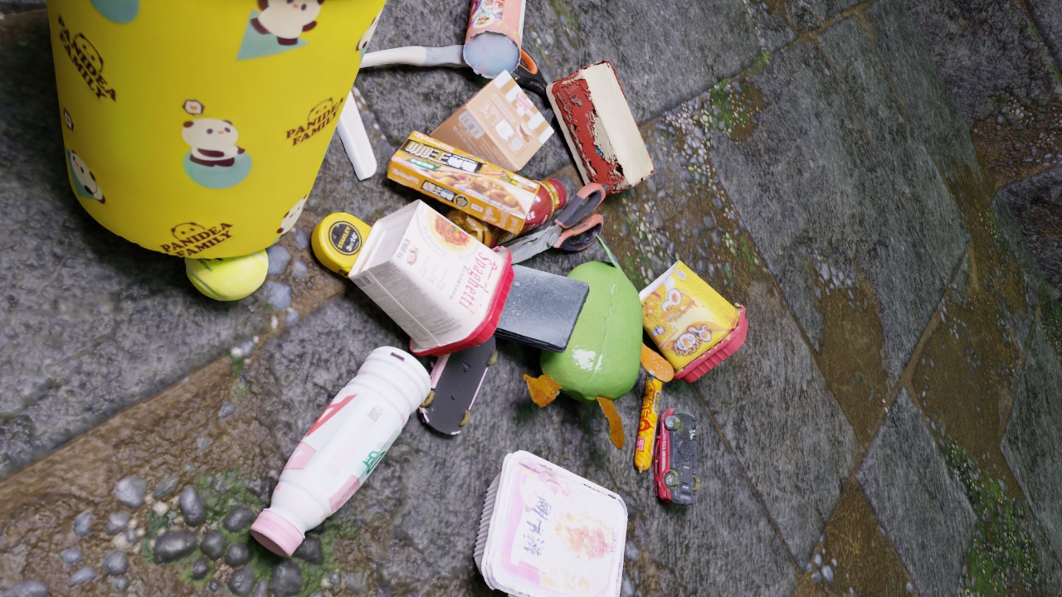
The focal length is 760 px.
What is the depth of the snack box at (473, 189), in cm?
82.2
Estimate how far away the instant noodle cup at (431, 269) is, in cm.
73.9
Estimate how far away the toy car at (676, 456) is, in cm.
95.4
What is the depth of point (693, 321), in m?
0.939
